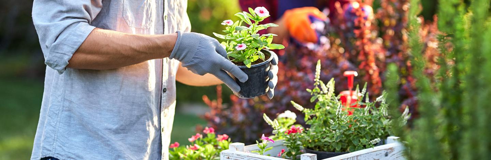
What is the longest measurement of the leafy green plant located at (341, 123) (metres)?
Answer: ~0.26 m
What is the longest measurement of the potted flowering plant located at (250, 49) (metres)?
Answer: ~0.20 m
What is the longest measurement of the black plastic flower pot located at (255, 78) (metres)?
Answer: ~0.12 m
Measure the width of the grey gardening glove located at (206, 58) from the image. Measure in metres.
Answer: ~0.08 m
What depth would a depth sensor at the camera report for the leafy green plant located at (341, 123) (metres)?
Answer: ~1.65 m
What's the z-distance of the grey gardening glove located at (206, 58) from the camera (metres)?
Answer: ~1.51 m
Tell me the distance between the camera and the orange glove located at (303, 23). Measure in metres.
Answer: ~2.52 m
